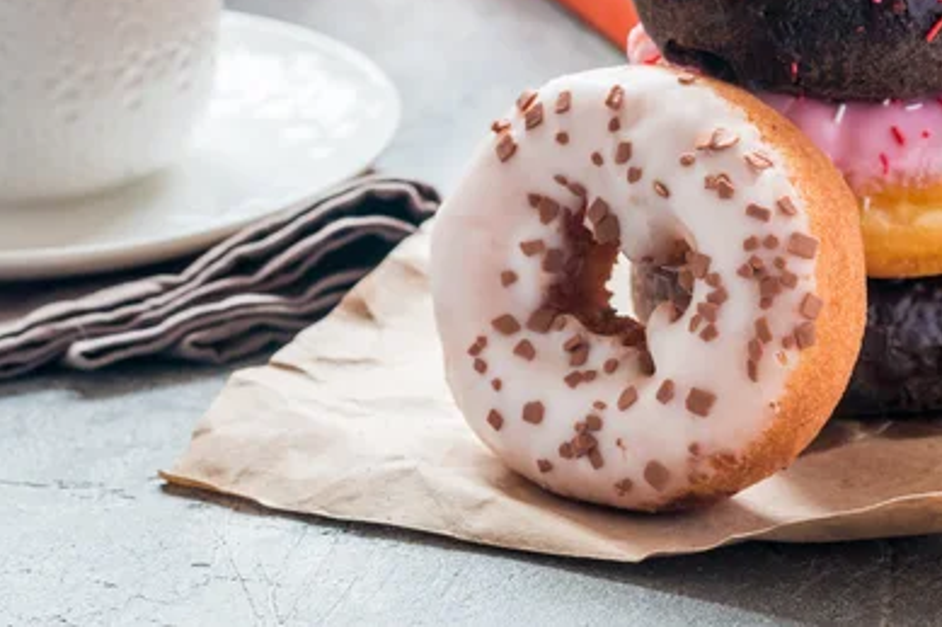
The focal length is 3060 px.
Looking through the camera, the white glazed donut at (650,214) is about 580 millimetres away.
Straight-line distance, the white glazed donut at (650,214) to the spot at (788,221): 29 millimetres.
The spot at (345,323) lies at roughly 658 millimetres from the camera.
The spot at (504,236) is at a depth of 595 millimetres.
